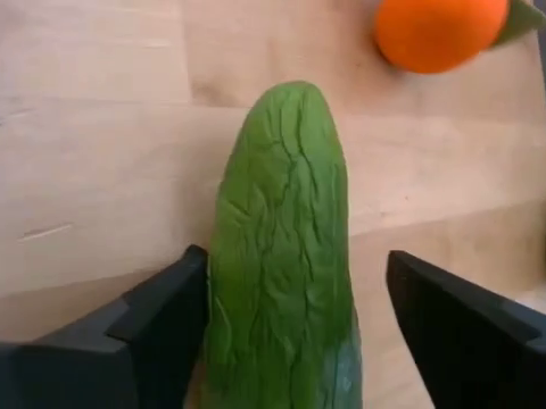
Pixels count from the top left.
Prompt: Find the distance between the cucumber @ (283, 250) and the camera.
[A] 0.637 m [B] 0.161 m [C] 0.081 m [D] 0.320 m
Response: [C] 0.081 m

Prompt: From where this photo was taken, how far away is pixel (542, 273)?
[A] 0.406 m [B] 0.091 m [C] 0.192 m
Response: [C] 0.192 m

Prompt: Need depth of pixel (159, 18) from the camera.
[A] 0.236 m [B] 0.151 m [C] 0.097 m [D] 0.062 m
Response: [C] 0.097 m

Prompt: distance camera pixel (469, 201)
[A] 0.162 m [B] 0.288 m
Response: [A] 0.162 m

Prompt: Please tell me the depth of pixel (284, 270) as seen from the camera.
[A] 0.054 m [B] 0.081 m
Response: [B] 0.081 m

Prompt: How far from the cucumber @ (283, 250) is pixel (159, 18)?
[A] 0.016 m [B] 0.007 m [C] 0.033 m [D] 0.070 m
Response: [D] 0.070 m

Prompt: From the camera's point of view, is pixel (537, 181) or pixel (443, 26) farther away?
[A] pixel (537, 181) [B] pixel (443, 26)
Response: [A] pixel (537, 181)

